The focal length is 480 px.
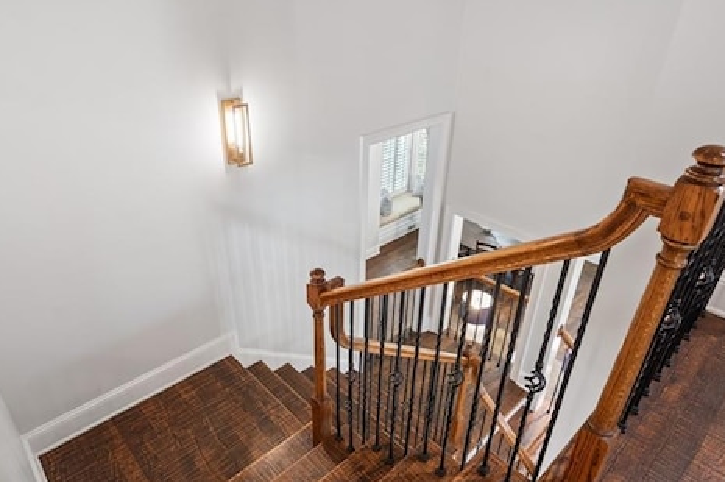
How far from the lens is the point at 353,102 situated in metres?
3.48

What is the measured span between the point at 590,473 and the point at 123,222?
2458 mm

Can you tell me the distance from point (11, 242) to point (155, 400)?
1.45m

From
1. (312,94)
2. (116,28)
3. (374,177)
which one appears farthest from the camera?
(374,177)

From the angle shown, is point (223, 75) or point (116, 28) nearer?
point (116, 28)

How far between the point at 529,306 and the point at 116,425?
3.83 metres

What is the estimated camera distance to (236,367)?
346 cm

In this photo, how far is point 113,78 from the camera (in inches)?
89.1

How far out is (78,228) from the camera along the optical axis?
8.03 ft

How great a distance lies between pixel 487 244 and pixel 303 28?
5.26 m

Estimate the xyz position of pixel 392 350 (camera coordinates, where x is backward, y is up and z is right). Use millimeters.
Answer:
(-2547, -583, 154)

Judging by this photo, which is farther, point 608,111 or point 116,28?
point 608,111

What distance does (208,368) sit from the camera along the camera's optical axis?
3.42 meters

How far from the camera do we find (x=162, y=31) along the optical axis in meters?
2.35

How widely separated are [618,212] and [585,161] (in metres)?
2.91

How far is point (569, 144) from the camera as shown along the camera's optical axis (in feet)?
12.3

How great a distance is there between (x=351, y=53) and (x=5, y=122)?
2.09 metres

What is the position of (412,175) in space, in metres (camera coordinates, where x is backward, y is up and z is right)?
(-7.53, 1.03, 0.77)

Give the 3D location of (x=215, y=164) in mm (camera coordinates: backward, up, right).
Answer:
(-2850, 464, -892)

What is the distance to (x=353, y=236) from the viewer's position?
4117mm

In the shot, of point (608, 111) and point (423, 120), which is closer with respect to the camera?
point (608, 111)

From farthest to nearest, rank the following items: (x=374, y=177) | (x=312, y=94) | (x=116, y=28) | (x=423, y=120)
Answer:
(x=374, y=177)
(x=423, y=120)
(x=312, y=94)
(x=116, y=28)

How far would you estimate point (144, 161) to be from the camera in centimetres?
254
